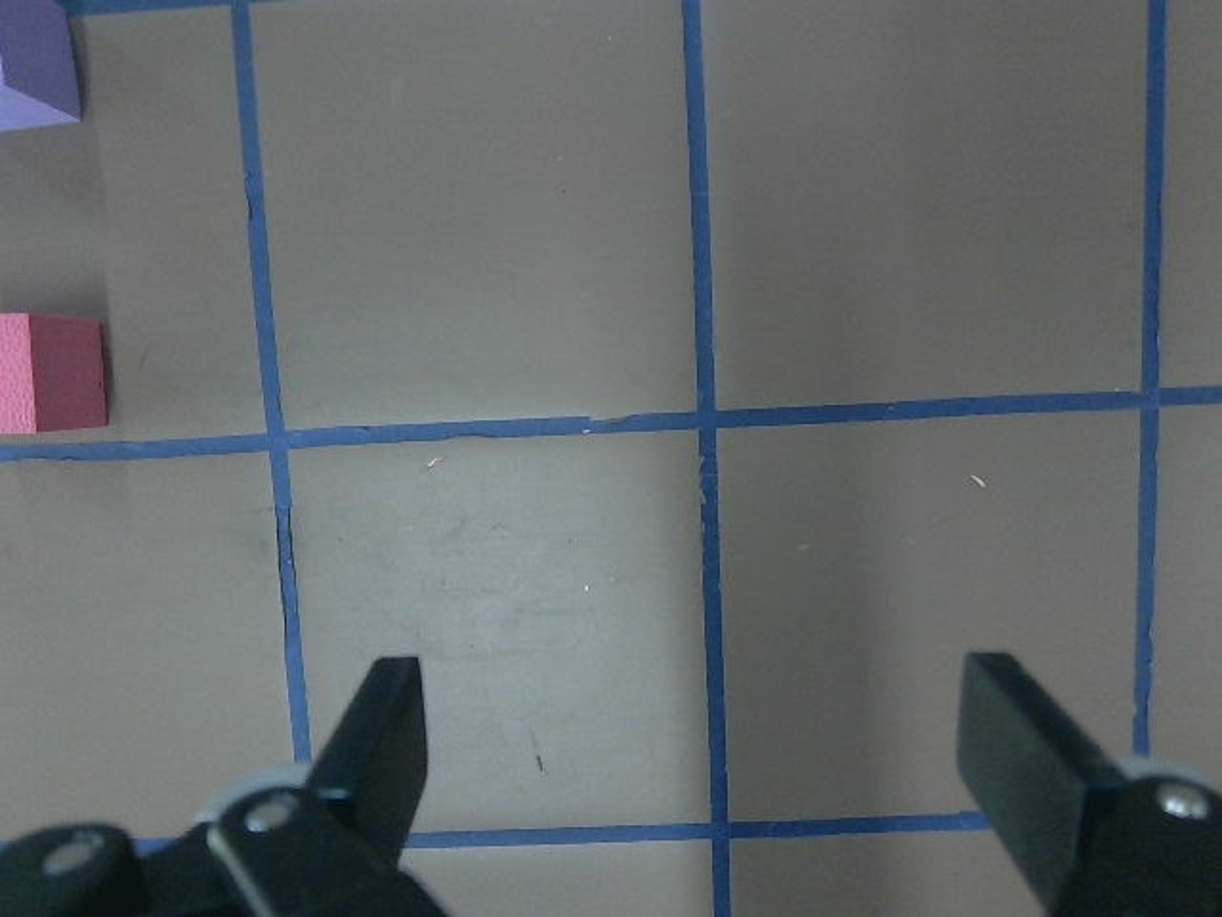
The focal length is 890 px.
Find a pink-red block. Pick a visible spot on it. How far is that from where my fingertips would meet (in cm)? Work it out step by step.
Where the fingertips would meet: pixel (691, 672), depth ≈ 15.9 cm
Pink-red block: pixel (50, 373), depth ≈ 45.8 cm
Ahead = object depth - fingertip depth = 45.8 - 15.9 = 29.9 cm
Right of the fingertips ≈ -30.8 cm
Down from the fingertips ≈ -8.1 cm
Total distance = sqrt(ahead^2 + right^2 + down^2) = sqrt(29.9^2 + (-30.8)^2 + (-8.1)^2) = 43.7 cm
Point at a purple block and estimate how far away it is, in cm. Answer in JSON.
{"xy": [33, 69], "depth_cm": 44.6}
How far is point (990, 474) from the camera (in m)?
0.492
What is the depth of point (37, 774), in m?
0.527
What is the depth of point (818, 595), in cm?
50.2
